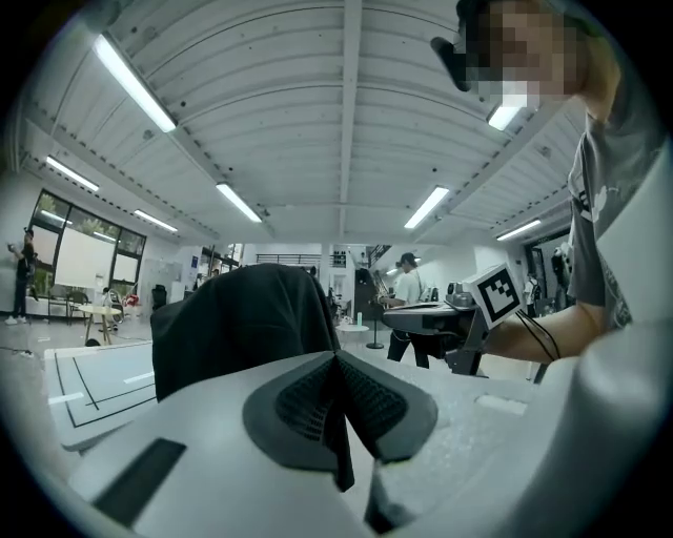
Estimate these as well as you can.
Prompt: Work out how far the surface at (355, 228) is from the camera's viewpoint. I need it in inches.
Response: Maybe 159.5 in.

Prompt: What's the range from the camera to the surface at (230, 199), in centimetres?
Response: Its depth is about 205.0 cm.

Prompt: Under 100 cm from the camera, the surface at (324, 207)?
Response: No.

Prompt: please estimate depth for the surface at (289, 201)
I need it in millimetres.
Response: It's 2872 mm away.

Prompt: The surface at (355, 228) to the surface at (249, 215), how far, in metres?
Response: 2.538 m or so.

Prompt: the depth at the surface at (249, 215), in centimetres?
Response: The depth is 261.4 cm.

